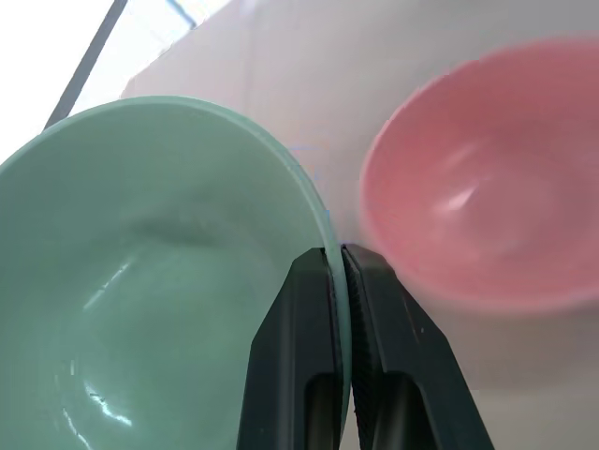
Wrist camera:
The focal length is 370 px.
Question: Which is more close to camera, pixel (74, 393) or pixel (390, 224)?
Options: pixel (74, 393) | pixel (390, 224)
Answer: pixel (74, 393)

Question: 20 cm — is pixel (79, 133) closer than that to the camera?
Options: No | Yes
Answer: Yes

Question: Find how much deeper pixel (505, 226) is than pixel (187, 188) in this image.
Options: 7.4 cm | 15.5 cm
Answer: 7.4 cm

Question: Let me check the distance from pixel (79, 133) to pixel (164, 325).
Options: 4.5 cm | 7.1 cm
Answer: 7.1 cm

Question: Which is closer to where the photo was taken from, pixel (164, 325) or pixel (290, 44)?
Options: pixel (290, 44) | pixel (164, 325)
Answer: pixel (164, 325)

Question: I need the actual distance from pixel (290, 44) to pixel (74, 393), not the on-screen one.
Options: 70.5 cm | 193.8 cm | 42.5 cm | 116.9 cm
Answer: 42.5 cm

